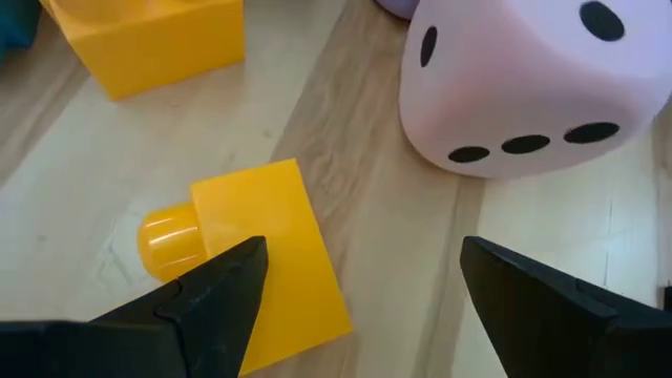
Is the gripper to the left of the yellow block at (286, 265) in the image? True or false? False.
